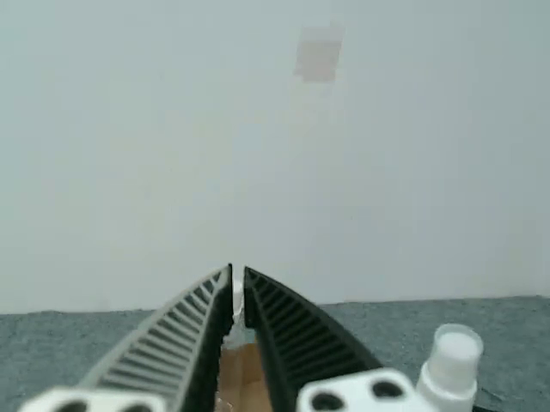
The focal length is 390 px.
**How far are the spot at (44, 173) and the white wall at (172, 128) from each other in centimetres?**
15 centimetres

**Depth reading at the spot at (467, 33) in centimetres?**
55 centimetres

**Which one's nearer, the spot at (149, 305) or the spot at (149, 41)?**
the spot at (149, 41)

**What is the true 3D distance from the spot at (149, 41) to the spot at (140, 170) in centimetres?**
15 centimetres

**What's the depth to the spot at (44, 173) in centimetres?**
44 centimetres

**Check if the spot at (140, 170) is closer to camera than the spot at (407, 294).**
yes

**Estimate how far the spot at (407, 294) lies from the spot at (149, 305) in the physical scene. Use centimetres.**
42 centimetres

